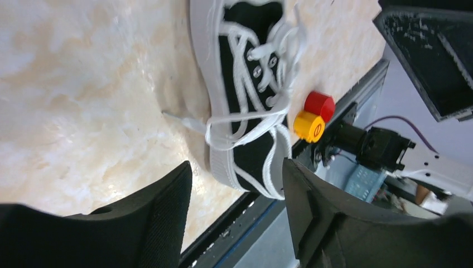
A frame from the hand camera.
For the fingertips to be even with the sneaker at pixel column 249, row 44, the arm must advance 9.5 cm.
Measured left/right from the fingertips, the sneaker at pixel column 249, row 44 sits 0.7 cm to the right.
